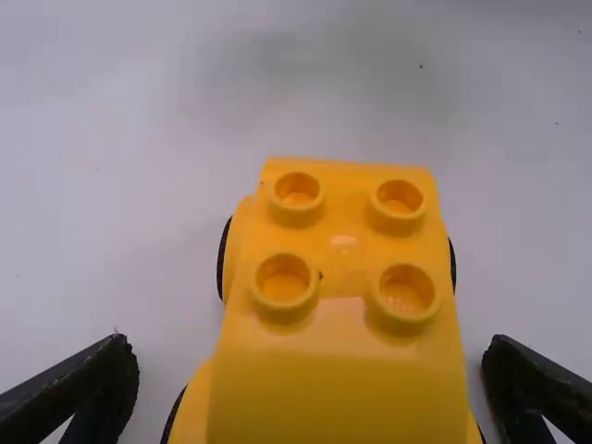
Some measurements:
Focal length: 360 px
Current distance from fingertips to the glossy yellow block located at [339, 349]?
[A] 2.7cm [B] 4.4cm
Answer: B
